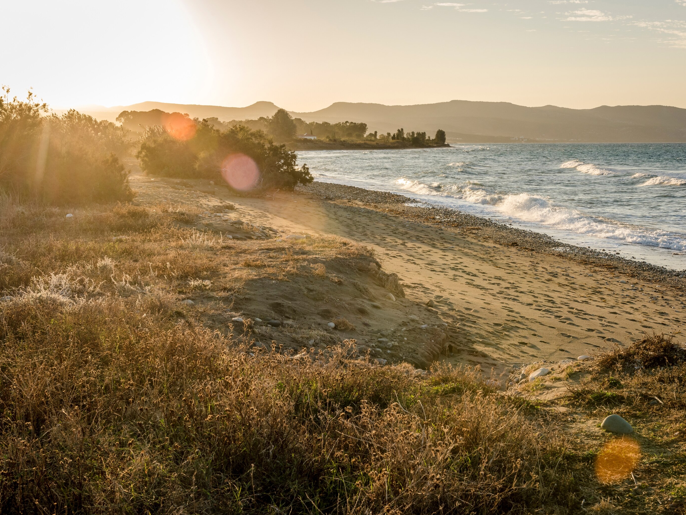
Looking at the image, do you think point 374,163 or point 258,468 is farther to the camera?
point 374,163

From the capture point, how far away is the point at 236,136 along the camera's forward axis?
21.4 m

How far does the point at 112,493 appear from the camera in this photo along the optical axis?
2016mm

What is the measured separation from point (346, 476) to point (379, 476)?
0.23m

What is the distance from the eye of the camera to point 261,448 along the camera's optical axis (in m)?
2.42

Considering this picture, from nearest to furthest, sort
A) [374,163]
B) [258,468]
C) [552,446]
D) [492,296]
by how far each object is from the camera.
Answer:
[258,468] → [552,446] → [492,296] → [374,163]

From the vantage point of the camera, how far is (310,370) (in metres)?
3.30

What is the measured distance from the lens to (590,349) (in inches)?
275

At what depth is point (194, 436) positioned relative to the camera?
246cm

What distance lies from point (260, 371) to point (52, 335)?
1.75 m

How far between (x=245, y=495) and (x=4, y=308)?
2998 millimetres

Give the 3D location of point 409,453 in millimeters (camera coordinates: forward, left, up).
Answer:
(2299, -366, -1071)

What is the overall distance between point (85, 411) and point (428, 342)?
4.50 meters

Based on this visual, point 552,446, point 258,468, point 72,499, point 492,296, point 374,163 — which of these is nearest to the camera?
point 72,499

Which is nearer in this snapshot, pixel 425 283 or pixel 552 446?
pixel 552 446

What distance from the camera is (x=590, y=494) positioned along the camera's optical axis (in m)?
2.53

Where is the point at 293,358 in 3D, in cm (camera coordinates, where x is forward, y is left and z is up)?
(368, 43, -88)

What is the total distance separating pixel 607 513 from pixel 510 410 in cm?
98

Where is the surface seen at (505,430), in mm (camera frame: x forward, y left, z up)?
(2665, -1034, -1101)

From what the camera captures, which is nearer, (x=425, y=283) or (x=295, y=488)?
(x=295, y=488)

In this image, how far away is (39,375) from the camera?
2.68 metres

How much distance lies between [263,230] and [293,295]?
5.47 meters

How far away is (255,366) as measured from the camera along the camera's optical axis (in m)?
3.18
